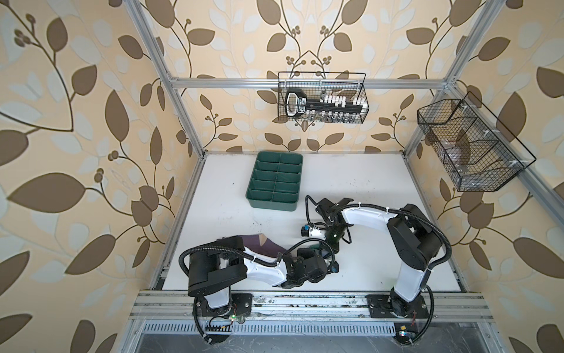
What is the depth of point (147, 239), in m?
0.826
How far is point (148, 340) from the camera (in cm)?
69.3
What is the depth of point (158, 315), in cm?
73.3
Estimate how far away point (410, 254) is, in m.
0.481
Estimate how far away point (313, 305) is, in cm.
76.3
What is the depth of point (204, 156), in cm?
124.9
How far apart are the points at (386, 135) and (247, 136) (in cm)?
74.8
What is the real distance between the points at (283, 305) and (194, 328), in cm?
29.8
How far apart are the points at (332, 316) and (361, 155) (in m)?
0.814
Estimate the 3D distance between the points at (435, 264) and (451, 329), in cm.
39.8
